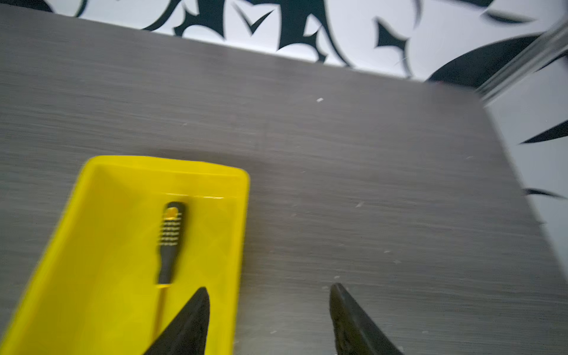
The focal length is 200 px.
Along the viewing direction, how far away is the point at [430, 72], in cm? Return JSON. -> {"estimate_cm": 48.4}
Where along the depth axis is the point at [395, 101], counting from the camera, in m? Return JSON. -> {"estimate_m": 0.412}
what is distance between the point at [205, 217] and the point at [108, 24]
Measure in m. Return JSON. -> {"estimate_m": 0.483}
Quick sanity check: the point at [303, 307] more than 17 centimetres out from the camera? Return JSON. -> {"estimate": true}
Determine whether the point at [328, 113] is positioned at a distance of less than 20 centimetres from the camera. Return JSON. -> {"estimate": false}
